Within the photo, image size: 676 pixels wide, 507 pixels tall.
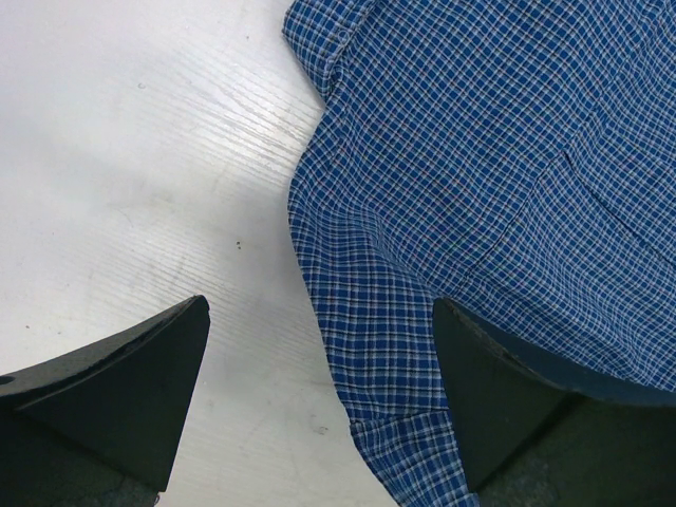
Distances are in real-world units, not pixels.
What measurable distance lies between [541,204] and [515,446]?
21.6cm

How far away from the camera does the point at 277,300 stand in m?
0.26

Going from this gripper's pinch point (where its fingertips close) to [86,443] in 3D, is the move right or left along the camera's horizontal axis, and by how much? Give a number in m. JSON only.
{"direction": "left", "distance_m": 0.042}

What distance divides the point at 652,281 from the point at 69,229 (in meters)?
0.38

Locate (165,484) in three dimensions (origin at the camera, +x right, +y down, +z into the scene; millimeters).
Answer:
(-47, 62, 114)

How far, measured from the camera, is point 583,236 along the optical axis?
0.27 meters

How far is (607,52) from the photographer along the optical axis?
0.24m

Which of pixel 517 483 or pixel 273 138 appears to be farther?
pixel 273 138

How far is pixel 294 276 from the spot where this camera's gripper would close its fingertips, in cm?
11.0

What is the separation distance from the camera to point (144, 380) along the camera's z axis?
99 millimetres

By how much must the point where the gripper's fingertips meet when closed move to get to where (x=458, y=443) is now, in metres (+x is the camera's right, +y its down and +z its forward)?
(0.041, 0.037, -0.029)

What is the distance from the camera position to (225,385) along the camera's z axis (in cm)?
26.3

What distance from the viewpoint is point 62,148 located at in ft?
0.74

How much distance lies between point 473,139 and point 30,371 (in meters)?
0.24

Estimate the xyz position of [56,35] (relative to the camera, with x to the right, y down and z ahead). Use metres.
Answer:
(-0.147, -0.118, 0.217)

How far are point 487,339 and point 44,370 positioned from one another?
3.83 inches

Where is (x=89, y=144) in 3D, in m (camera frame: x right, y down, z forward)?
(-0.137, -0.063, 0.228)

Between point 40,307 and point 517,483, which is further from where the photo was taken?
point 40,307

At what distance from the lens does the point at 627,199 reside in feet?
0.90

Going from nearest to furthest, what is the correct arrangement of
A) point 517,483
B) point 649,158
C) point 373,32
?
point 517,483 → point 373,32 → point 649,158

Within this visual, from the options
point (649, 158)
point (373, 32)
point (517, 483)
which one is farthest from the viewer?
point (649, 158)

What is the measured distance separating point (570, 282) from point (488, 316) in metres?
0.06

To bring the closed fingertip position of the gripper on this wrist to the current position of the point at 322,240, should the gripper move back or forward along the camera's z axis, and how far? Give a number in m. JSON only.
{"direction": "forward", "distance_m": 0.083}

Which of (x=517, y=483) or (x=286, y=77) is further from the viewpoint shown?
(x=286, y=77)

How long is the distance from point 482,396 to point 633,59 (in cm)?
26.2

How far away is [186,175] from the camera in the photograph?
238mm

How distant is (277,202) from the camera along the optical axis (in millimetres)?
248
